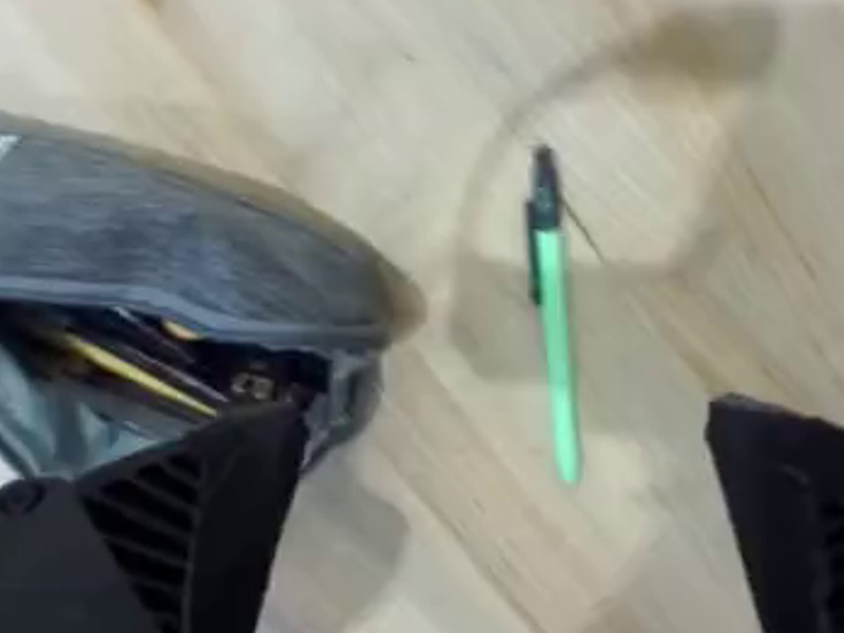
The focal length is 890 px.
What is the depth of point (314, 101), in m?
0.363
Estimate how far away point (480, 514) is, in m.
0.409
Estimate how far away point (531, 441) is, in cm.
39.4
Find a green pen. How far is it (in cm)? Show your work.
Location: (546, 205)
Edge pixels: (538, 147), (563, 477)
Size in pixels = √((563 − 538)² + (477 − 147)²) = 331 px
Real size ≈ 14.1 cm
Distance = focal length × real size ÷ size in pixels = 890 × 14.1 ÷ 331 = 37.9 cm
